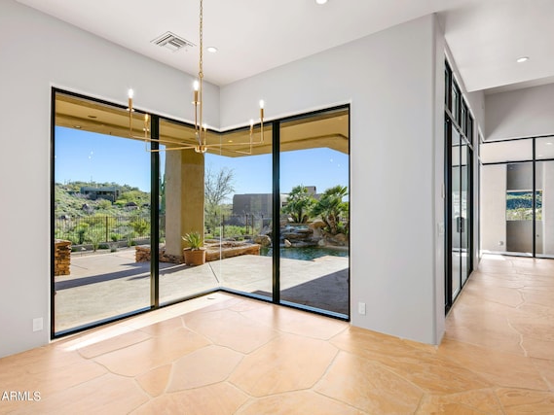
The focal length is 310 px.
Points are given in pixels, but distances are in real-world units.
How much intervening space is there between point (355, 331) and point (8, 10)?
4563mm

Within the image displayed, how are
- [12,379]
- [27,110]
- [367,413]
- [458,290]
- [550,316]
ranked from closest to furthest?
[367,413], [12,379], [27,110], [550,316], [458,290]

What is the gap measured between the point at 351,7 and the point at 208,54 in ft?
5.98

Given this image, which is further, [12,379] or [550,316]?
[550,316]

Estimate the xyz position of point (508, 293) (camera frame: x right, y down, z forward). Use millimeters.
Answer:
(3602, 1345, 4717)

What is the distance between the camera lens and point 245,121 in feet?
15.2

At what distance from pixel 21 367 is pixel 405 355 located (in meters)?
3.33

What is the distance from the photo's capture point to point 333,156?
3.93 metres

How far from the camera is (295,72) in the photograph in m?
4.01

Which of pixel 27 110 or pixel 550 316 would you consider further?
pixel 550 316

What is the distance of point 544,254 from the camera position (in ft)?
24.9

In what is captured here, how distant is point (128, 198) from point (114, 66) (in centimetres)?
155

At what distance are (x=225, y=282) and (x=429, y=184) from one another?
11.5 ft

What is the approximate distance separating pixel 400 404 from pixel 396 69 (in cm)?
304

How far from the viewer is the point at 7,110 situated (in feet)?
9.27

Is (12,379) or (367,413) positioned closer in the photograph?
(367,413)

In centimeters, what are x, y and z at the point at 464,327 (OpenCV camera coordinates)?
(216, 137, 349)

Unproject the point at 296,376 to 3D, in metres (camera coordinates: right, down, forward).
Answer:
(0.16, 1.37, 2.48)

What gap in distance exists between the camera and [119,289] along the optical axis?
12.8ft

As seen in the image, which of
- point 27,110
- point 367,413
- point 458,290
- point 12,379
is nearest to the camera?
point 367,413

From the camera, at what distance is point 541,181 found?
7.57 metres

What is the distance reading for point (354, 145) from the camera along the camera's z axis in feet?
11.5

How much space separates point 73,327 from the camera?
3378 mm
